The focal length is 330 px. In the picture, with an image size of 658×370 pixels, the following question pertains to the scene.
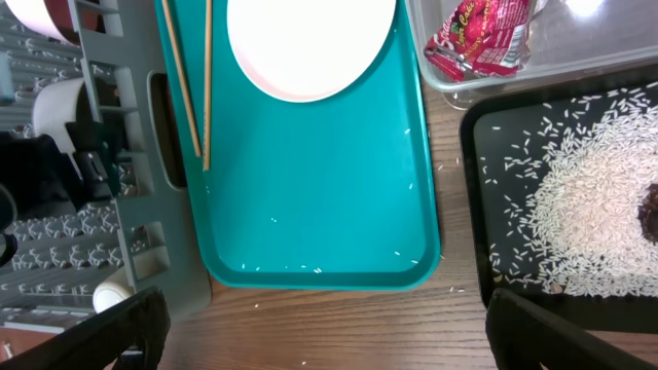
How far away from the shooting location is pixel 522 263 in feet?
0.967

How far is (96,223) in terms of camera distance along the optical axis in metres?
0.504

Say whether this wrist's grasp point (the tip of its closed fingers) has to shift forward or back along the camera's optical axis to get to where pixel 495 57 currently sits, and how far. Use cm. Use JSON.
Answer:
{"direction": "forward", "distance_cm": 10.7}

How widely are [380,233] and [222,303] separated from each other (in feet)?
0.836

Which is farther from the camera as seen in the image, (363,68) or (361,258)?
(361,258)

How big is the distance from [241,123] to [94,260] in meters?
0.342

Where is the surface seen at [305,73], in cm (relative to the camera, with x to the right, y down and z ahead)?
(-2.1, -11.6, 35.2)

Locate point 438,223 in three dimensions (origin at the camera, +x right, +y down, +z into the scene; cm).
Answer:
(10.8, 3.8, 32.1)

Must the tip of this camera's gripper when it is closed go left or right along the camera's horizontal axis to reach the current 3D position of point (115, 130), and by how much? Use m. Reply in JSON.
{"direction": "left", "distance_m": 0.199}

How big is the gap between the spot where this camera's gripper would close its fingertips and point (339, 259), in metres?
0.280

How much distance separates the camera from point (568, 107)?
266mm

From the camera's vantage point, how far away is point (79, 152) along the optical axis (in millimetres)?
260

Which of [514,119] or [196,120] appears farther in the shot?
[196,120]

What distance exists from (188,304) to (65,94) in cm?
28.2

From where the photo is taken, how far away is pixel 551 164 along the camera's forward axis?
27.6 centimetres

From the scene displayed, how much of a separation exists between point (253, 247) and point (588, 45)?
1.256 feet

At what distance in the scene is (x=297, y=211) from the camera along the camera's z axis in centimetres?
38.4

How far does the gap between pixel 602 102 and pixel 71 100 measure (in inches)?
19.20

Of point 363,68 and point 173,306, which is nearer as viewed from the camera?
point 363,68

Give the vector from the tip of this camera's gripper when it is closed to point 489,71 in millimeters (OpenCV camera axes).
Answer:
(97, -101, 100)

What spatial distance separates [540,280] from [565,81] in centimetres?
16.8

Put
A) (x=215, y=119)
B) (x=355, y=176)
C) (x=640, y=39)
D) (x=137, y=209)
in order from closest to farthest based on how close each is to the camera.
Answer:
(x=640, y=39) → (x=355, y=176) → (x=137, y=209) → (x=215, y=119)

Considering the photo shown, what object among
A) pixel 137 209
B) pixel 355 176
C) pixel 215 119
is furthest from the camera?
pixel 215 119

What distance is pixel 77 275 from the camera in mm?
531

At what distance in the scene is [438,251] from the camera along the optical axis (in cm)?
31.5

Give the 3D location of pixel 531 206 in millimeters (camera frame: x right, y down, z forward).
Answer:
(177, 19, 286)

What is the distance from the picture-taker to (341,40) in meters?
0.332
